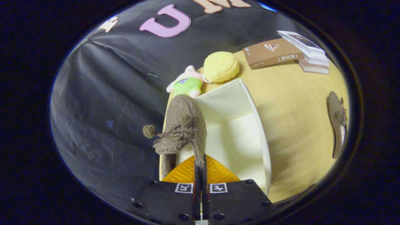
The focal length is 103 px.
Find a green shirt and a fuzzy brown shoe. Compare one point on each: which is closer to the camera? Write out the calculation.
Green shirt: at (187, 84), depth ≈ 41.4 cm
Fuzzy brown shoe: at (184, 125), depth ≈ 13.0 cm
Depths: 13.0 < 41.4
Closer to the camera: fuzzy brown shoe
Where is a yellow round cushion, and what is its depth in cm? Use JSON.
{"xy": [221, 66], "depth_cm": 33.5}
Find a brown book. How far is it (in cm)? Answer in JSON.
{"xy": [272, 53], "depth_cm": 25.0}
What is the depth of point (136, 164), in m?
0.582
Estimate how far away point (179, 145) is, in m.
0.121
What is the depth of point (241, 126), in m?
0.279
